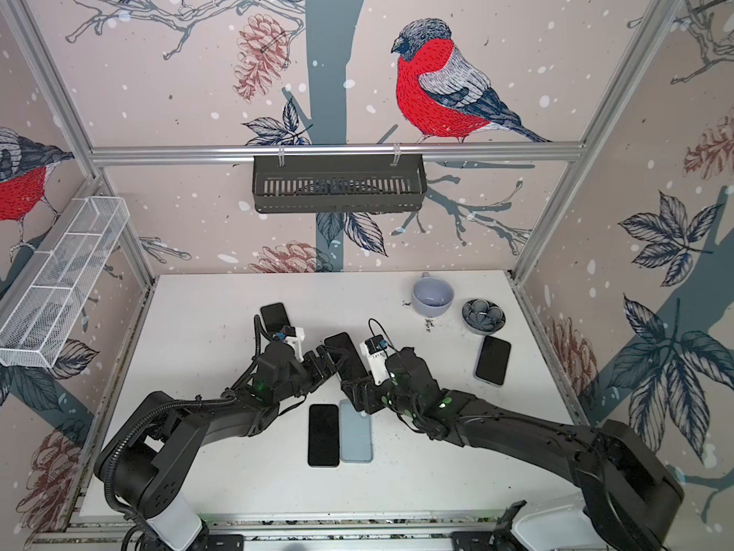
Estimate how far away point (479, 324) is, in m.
1.107
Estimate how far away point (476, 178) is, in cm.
104.9
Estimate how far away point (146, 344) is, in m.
1.093
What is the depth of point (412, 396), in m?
0.657
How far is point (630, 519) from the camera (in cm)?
41.8
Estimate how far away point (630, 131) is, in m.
0.906
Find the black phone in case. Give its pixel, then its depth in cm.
(324, 440), 88.6 cm
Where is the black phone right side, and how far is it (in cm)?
(495, 353), 107.5 cm
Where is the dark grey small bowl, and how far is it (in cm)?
(479, 315), 111.4 cm
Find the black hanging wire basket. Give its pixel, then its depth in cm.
(296, 184), 110.4 cm
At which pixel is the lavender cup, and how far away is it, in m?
(432, 297), 1.153 m
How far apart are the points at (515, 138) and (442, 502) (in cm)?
87.2
